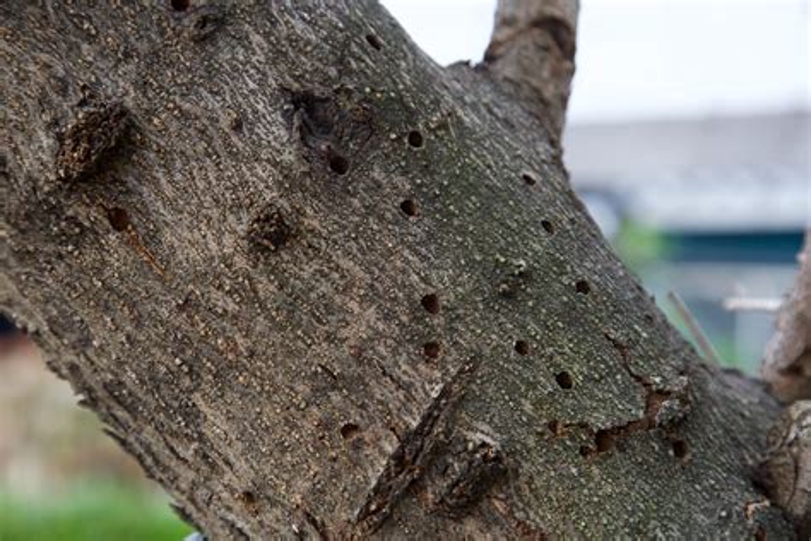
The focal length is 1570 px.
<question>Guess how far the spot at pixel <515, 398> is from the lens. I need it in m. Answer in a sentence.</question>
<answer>Looking through the camera, the spot at pixel <515, 398> is about 0.464 meters away.</answer>
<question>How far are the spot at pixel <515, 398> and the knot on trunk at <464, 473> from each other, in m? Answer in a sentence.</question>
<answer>The real-world distance between the spot at pixel <515, 398> and the knot on trunk at <464, 473> is approximately 0.028 meters.</answer>
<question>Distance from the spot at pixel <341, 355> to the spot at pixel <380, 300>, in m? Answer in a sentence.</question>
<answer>The 3D distance between the spot at pixel <380, 300> and the spot at pixel <341, 355> comes to 0.020 meters.</answer>
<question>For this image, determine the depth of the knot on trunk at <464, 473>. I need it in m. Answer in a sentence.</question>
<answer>From the viewpoint of this photo, the knot on trunk at <464, 473> is 0.453 meters away.</answer>
